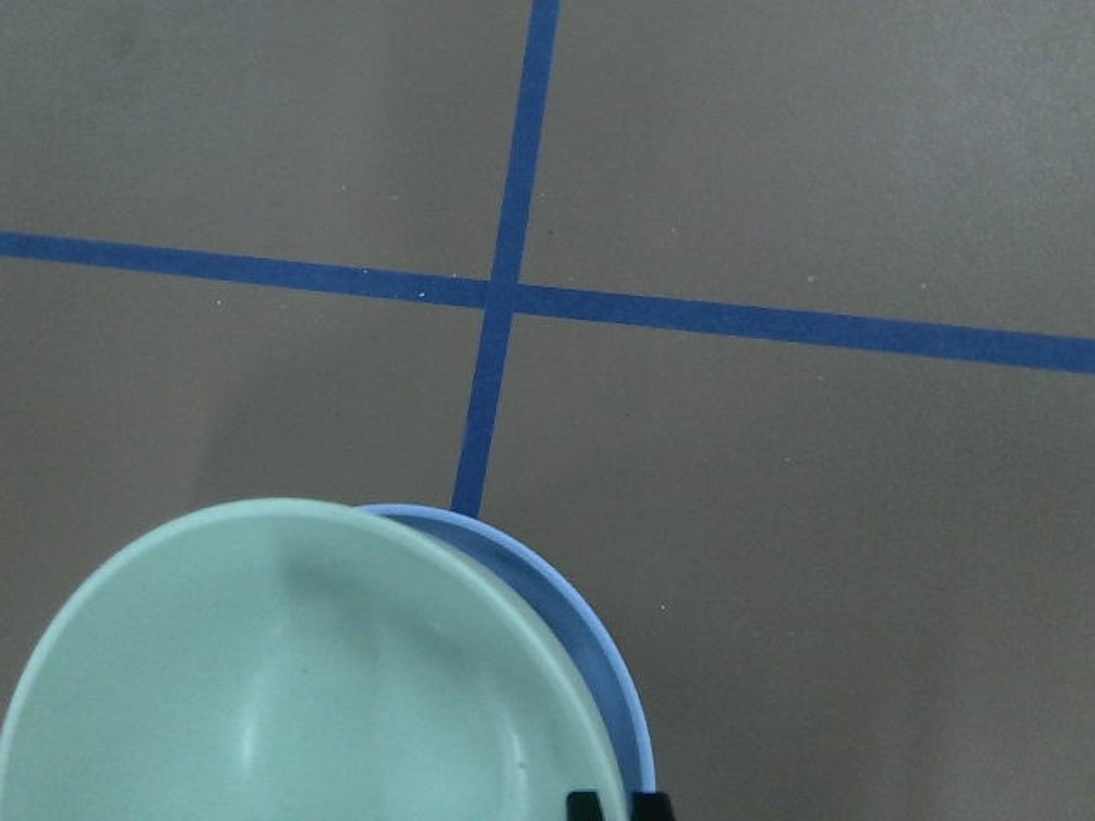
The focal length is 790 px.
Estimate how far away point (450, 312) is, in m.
0.270
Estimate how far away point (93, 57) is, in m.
0.319
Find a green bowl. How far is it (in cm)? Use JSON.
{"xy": [279, 657], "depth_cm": 20.4}
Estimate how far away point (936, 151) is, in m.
0.241
